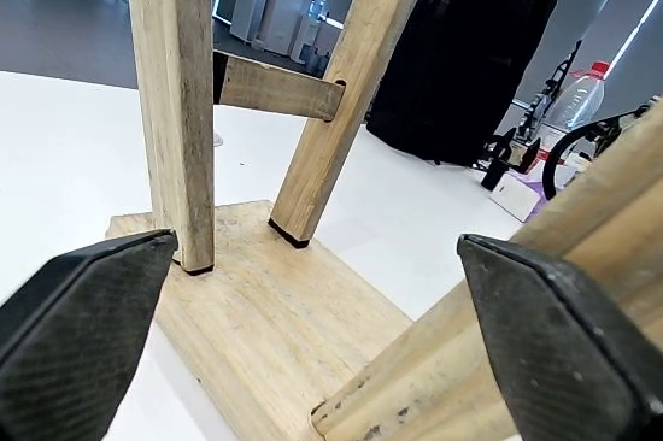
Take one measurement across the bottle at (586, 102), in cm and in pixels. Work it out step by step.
Real size ≈ 8.0 cm
Edge pixels: (569, 85), (596, 112)
Size in the image = √((596 - 569)² + (112 - 85)²) = 38 px
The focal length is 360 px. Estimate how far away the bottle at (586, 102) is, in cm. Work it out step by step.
Distance = focal length · real size / size in the image = 360 · 8.0 / 38 = 75.8 cm
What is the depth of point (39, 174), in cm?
27.3
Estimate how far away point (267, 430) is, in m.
0.168
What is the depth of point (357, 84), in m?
0.247
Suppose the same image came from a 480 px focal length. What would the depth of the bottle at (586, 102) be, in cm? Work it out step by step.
Distance = focal length · real size / size in the image = 480 · 8.0 / 38 = 101.1 cm
